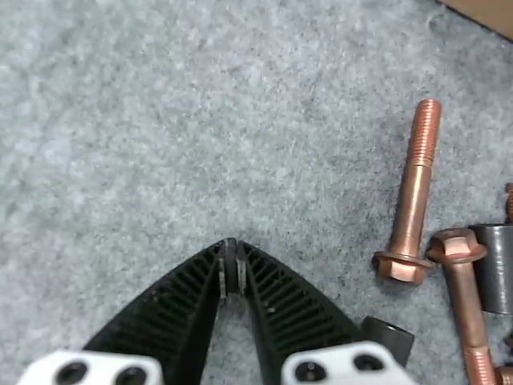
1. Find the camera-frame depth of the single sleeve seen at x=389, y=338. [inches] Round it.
5 inches
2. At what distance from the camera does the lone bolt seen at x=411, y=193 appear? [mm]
134 millimetres
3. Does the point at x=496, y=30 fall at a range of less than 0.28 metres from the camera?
Yes
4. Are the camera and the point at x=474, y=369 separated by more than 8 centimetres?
Yes
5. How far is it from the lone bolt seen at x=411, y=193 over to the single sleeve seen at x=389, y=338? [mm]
51 millimetres
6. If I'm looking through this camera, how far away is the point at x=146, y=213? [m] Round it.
0.12 metres
